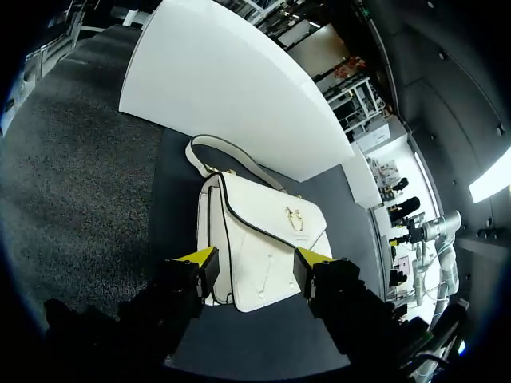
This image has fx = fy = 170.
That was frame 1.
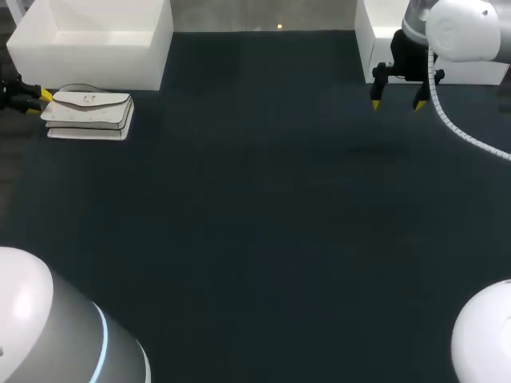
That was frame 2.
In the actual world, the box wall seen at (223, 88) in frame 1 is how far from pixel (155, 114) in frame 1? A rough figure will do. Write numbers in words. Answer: ninety millimetres
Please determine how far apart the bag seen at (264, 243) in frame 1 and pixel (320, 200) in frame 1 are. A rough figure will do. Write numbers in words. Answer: three hundred thirty-eight millimetres
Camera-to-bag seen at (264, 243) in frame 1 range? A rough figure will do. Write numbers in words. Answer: one hundred fifty-three millimetres
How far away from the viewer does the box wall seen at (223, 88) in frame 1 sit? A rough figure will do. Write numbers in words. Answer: one hundred forty-seven millimetres
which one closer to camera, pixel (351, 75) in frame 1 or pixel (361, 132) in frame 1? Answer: pixel (351, 75) in frame 1
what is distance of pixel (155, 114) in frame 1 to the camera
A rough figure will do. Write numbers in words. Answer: one hundred sixty-two millimetres
